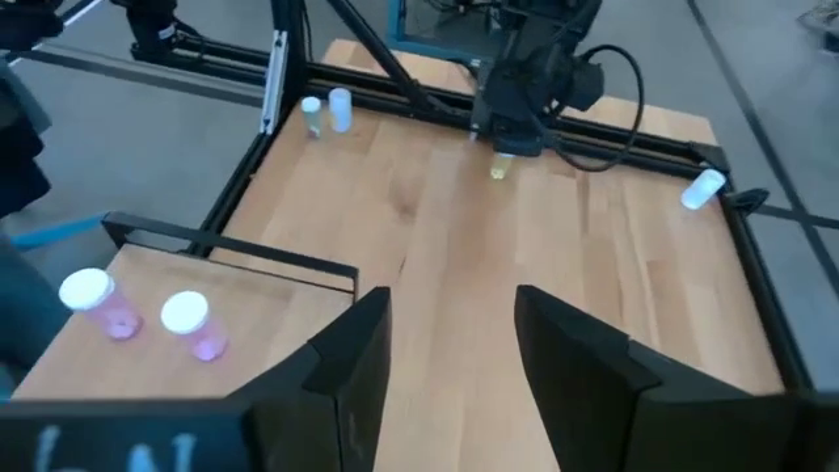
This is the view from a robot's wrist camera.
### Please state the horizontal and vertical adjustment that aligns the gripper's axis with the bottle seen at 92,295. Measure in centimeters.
Shift 21.5 cm left and 7.4 cm down.

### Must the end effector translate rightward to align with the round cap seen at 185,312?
no

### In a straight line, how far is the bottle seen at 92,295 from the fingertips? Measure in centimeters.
26.3 cm from the fingertips.

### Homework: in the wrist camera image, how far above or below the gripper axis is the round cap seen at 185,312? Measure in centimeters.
8.4 cm down in the tool frame.

